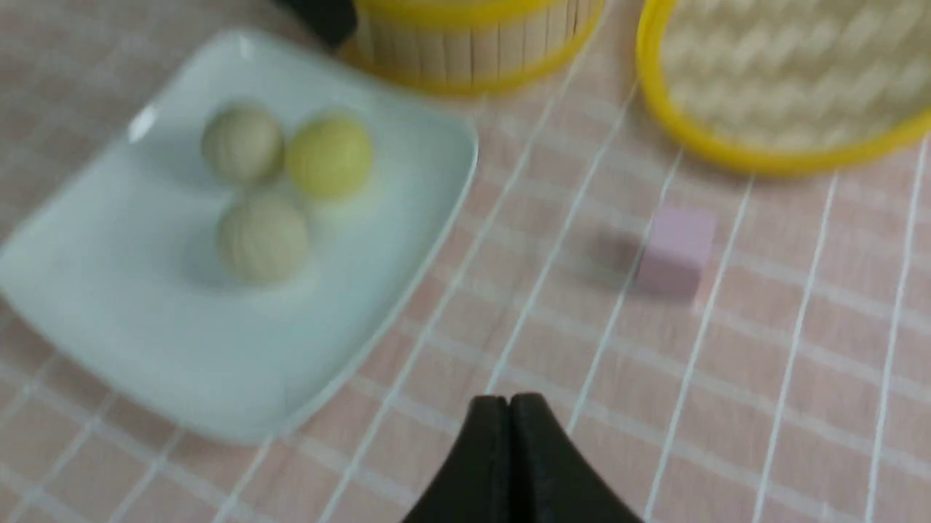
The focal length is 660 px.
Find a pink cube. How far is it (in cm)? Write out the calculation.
Pixel: (677, 251)
Edge pixels: (665, 293), (689, 209)
Size in pixels = √((689 - 665)² + (293 - 209)²) = 87 px
Physical size ≈ 5.1 cm
Distance = focal length · physical size / size in pixels = 660 · 5.1 / 87 = 38.7 cm
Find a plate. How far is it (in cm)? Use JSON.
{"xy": [230, 354], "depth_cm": 37.8}
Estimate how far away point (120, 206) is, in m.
0.441
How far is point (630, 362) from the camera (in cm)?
37.0
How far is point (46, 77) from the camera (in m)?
0.520
